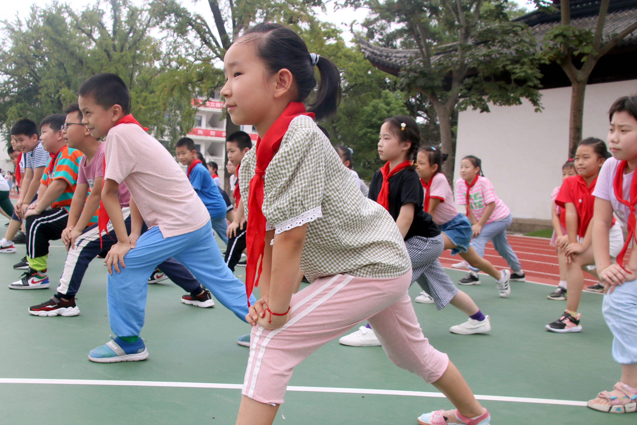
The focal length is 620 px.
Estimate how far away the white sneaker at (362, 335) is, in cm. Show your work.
Opposite edges: (339, 342), (379, 341)
Real size parallel to the image plane ≈ 27.2 cm
Size in pixels = √((379 − 339)² + (342 − 341)²) = 40 px
Depth = focal length × real size ÷ size in pixels = 620 × 27.2 ÷ 40 = 421.6 cm
